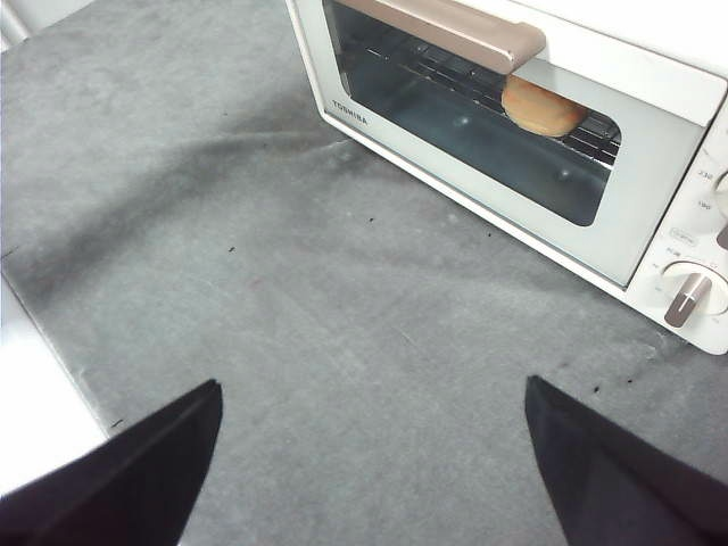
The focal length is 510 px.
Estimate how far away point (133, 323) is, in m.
0.41
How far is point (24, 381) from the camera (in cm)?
39.8
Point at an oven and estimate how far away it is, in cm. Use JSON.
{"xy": [635, 164], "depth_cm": 25.6}
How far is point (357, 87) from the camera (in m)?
0.44
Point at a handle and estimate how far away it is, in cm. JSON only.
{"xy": [498, 44], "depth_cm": 23.5}
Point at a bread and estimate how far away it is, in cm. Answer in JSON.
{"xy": [539, 110], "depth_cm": 29.9}
